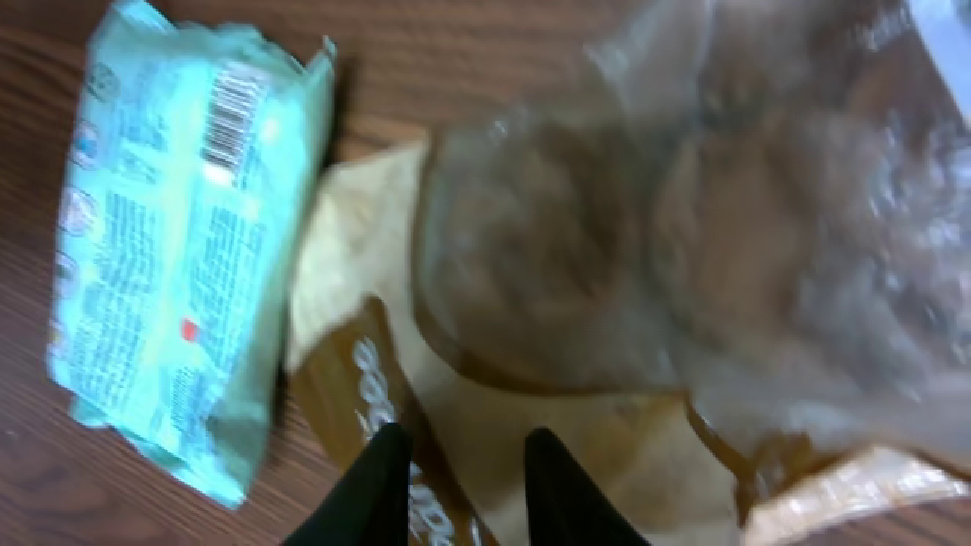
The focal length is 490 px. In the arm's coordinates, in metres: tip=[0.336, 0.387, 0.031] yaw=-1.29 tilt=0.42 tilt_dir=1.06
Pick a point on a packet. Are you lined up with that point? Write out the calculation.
Packet: at (204, 112)
Spot straight below the gripper: (483, 447)
Gap right in the image: about -0.078 m
Gap up in the image: about 0.069 m
Image right, in the arm's axes = (cos(yaw), sin(yaw)) = (cos(-1.29), sin(-1.29)) = (0.277, -0.961)
Image up, in the arm's axes = (-sin(yaw), cos(yaw)) = (0.961, 0.277)
Move = gap right * image right + gap up * image up = -0.078 * (0.277, -0.961) + 0.069 * (0.961, 0.277) = (0.045, 0.094) m
Target = tip + move = (0.336, 0.387) + (0.045, 0.094) = (0.381, 0.481) m
Length of the move = sqrt(0.045^2 + 0.094^2) = 0.104 m
Lined up (within 0.02 m)? 0.104 >= 0.02, so no
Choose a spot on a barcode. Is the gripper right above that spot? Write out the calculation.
Barcode: at (240, 82)
Spot straight below the gripper: (483, 447)
Gap right in the image: about -0.067 m
Gap up in the image: about 0.077 m
Image right, in the arm's axes = (cos(yaw), sin(yaw)) = (cos(-1.29), sin(-1.29)) = (0.277, -0.961)
Image up, in the arm's axes = (-sin(yaw), cos(yaw)) = (0.961, 0.277)
Move = gap right * image right + gap up * image up = -0.067 * (0.277, -0.961) + 0.077 * (0.961, 0.277) = (0.055, 0.086) m
Target = tip + move = (0.336, 0.387) + (0.055, 0.086) = (0.391, 0.473) m
Length of the move = sqrt(0.055^2 + 0.086^2) = 0.102 m
Lined up (within 0.02 m)? 0.102 >= 0.02, so no
